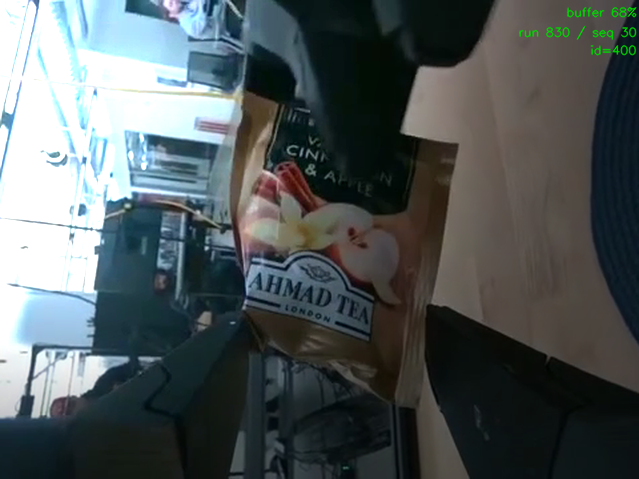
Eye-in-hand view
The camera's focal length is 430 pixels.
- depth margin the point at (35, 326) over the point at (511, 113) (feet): 9.0
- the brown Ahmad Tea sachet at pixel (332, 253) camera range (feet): 0.4
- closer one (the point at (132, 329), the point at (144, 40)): point at (132, 329)
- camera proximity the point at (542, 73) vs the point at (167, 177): point at (542, 73)
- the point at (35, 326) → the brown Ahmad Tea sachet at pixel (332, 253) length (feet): 12.4
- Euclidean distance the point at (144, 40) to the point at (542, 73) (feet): 18.2
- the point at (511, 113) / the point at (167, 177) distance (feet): 17.1
